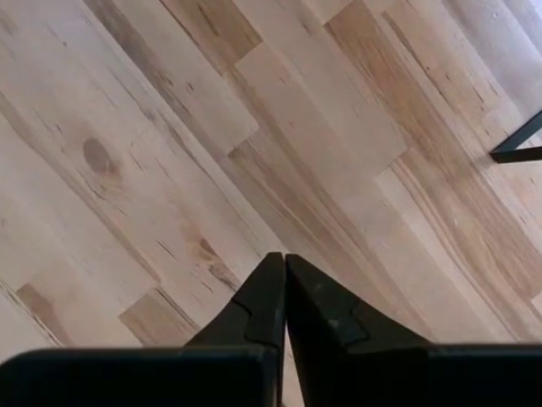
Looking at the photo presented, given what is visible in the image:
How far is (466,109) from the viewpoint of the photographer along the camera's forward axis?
0.312 meters

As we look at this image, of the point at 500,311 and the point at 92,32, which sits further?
the point at 500,311

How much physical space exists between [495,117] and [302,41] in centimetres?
17.6

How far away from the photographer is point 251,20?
0.284 metres

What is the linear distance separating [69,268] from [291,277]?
0.243 m

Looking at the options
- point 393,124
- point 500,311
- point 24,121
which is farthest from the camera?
point 500,311

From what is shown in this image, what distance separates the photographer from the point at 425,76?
306 mm

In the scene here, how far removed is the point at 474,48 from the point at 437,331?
0.787 ft

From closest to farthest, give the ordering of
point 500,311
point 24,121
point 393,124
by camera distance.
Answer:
1. point 24,121
2. point 393,124
3. point 500,311

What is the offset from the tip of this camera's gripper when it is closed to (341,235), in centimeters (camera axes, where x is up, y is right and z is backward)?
(-0.7, 5.2, -19.1)

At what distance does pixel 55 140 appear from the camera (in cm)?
26.5

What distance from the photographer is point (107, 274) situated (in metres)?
0.274

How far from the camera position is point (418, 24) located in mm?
304

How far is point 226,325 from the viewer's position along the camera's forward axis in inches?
2.49

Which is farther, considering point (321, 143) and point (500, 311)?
point (500, 311)

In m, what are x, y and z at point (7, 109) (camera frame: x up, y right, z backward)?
(0.070, -0.196, -0.260)

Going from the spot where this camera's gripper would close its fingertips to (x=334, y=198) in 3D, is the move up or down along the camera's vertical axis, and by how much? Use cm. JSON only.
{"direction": "up", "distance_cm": 2.3}

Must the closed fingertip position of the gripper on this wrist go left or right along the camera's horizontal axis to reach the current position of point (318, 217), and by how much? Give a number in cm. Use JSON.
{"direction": "right", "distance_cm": 3.3}

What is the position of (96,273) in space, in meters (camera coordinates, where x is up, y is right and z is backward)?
(-0.053, -0.134, -0.273)

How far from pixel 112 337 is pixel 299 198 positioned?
18.2 cm

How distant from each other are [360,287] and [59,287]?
0.237 meters

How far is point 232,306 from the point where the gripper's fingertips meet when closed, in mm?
41

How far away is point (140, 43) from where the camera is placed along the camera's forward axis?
0.272m

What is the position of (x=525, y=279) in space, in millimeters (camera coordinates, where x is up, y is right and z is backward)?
(-66, 220, -326)

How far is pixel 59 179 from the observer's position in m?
0.267

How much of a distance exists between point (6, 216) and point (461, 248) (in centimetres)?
36.3
